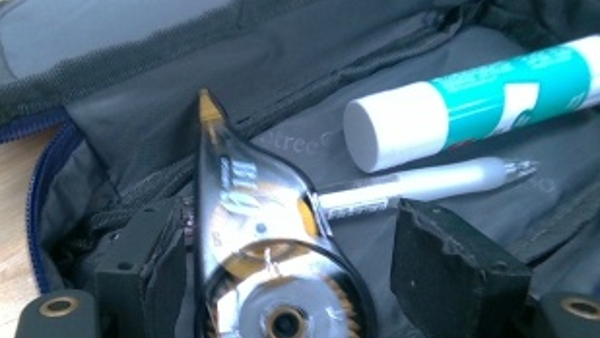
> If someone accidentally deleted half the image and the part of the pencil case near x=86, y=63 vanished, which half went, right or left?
left
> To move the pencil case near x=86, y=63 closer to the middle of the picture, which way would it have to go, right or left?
right
